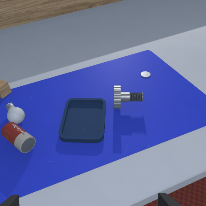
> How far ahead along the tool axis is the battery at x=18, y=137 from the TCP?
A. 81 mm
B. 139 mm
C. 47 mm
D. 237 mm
D
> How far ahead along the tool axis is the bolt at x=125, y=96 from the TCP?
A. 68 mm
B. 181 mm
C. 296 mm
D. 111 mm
C
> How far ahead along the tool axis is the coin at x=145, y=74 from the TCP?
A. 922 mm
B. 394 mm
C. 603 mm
B
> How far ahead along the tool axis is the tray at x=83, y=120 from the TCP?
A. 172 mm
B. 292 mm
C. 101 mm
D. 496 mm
B
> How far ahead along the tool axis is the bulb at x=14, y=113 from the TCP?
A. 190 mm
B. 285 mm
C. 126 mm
B
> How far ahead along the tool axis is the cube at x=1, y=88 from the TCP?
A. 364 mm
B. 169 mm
A
